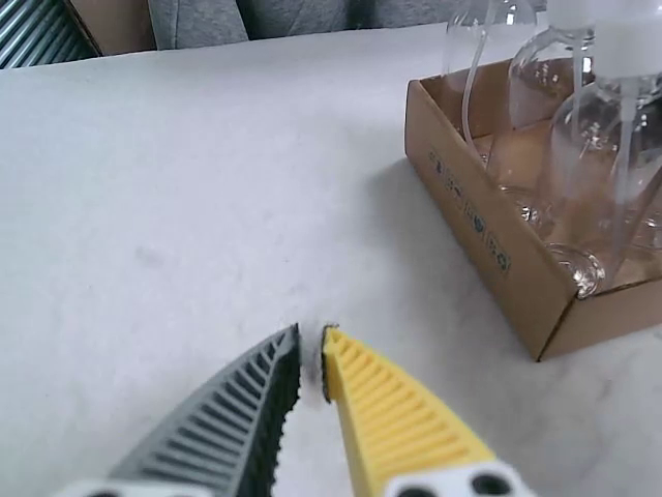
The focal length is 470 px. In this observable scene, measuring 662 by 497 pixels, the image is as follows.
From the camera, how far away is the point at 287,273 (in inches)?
10.62

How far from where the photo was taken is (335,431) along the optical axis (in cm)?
20.8

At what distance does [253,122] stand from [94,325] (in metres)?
0.197

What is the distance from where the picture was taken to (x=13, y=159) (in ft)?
1.185

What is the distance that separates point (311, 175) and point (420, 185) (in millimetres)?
76

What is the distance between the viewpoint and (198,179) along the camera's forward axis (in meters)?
0.336

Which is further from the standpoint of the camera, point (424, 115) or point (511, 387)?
point (424, 115)

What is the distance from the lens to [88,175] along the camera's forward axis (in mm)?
347

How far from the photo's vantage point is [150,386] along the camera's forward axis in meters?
0.227

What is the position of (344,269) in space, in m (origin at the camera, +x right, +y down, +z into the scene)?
(0.007, 0.012, 0.268)

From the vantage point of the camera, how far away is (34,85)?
0.437 m

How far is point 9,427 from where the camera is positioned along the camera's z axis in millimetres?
221

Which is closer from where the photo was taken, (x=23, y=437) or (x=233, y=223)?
(x=23, y=437)

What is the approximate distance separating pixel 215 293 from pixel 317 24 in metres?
0.331

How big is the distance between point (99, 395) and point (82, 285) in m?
0.074

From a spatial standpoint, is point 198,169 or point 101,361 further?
point 198,169

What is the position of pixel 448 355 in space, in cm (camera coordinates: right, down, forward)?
(5.7, 5.3, 23.1)

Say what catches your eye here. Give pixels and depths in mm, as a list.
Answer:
- table [156, 207]: 318 mm
